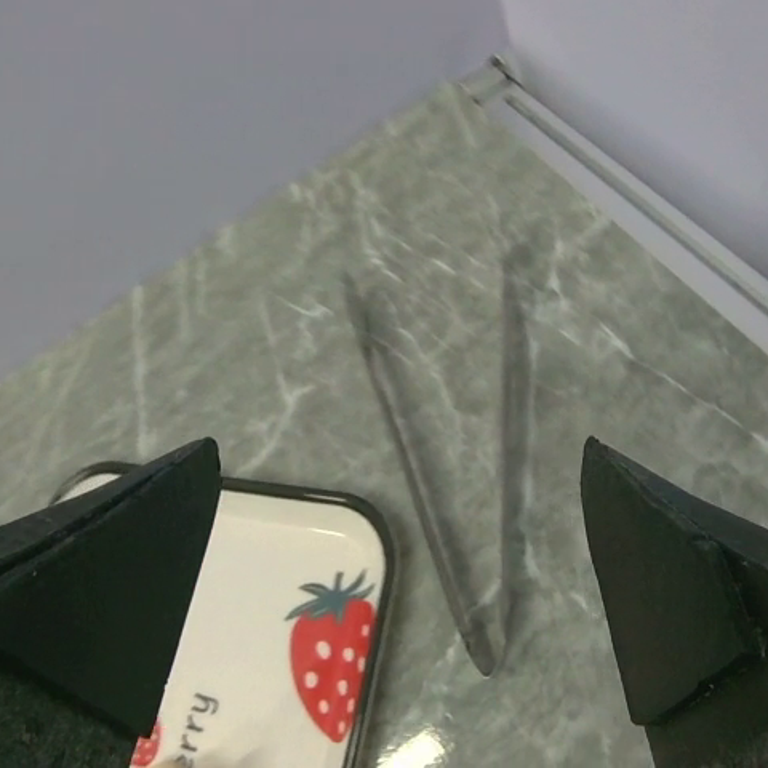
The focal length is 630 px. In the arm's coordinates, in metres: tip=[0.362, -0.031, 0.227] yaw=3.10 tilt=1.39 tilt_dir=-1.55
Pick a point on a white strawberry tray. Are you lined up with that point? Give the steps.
White strawberry tray: at (272, 671)
Where the gripper would land if lowered vertically: (542, 606)
Error right in the image ~ -0.153 m
Error up in the image ~ -0.029 m
Image right, in the arm's axes = (cos(yaw), sin(yaw)) = (cos(3.10), sin(3.10)) = (-0.999, 0.042)
Image up, in the arm's axes = (-sin(yaw), cos(yaw)) = (-0.042, -0.999)
Move = error right * image right + error up * image up = -0.153 * (-0.999, 0.042) + (-0.029) * (-0.042, -0.999) = (0.154, 0.023) m
New position = tip + move = (0.362, -0.031) + (0.154, 0.023) = (0.516, -0.008) m
Length of the move = sqrt(0.154**2 + 0.023**2) = 0.156 m
Lined up (within 0.02 m)? 0.156 >= 0.02, so no
